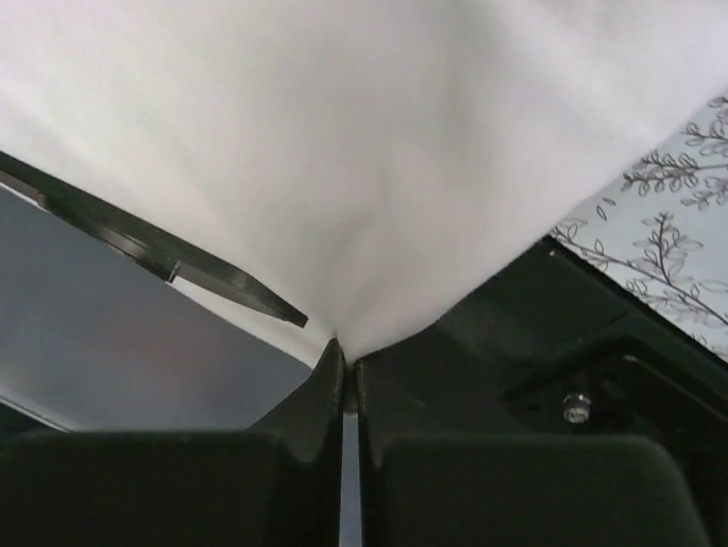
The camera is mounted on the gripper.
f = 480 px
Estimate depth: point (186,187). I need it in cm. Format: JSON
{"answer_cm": 17.0}
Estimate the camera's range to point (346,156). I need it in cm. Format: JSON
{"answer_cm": 15.0}
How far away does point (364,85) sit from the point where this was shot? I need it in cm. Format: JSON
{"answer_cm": 13.3}
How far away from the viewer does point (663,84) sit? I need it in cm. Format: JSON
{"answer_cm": 11.5}
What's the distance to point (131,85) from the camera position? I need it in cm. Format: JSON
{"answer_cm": 15.2}
